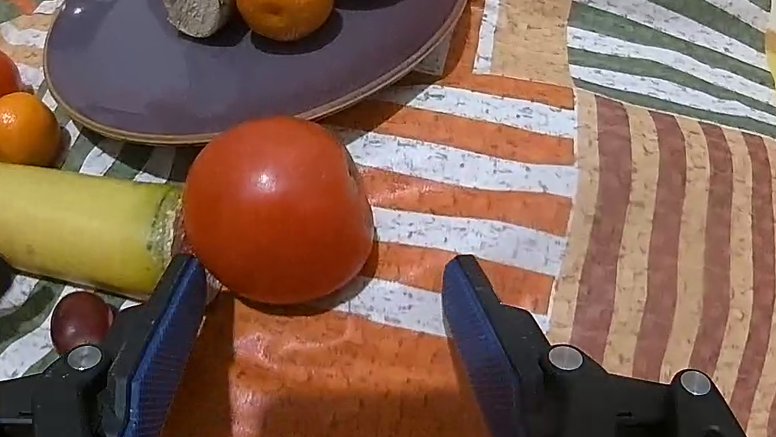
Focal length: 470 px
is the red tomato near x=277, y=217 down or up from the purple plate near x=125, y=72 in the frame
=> Down
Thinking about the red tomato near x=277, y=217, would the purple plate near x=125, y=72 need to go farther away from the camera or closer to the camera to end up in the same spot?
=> Closer
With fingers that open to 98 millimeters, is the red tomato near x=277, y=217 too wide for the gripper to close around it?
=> No
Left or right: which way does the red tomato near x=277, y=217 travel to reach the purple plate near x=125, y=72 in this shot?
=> Left
